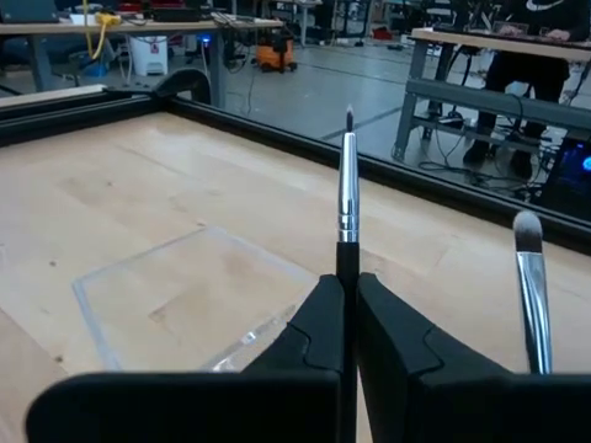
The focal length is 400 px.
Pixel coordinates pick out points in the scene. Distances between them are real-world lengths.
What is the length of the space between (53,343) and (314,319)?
0.612ft

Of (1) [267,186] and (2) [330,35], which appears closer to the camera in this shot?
(1) [267,186]

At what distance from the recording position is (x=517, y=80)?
2.406 metres

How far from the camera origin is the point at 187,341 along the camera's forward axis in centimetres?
21.3

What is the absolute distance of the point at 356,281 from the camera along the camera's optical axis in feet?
0.320

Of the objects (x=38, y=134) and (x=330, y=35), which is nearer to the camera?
(x=38, y=134)

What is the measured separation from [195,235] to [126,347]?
0.108 meters

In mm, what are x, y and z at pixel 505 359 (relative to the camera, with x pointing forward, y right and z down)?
(213, 115, 76)

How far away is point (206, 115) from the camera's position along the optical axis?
51.7cm

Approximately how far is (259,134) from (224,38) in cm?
256.8

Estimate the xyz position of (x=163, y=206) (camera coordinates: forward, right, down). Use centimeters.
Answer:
(33.2, -10.9, -1.3)

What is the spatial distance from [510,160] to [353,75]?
107.62 inches

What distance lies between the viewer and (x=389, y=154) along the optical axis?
2805mm

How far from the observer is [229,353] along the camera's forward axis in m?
0.207

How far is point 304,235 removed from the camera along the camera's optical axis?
309mm

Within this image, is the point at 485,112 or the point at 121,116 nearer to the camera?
the point at 121,116

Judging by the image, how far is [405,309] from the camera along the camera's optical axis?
81 mm
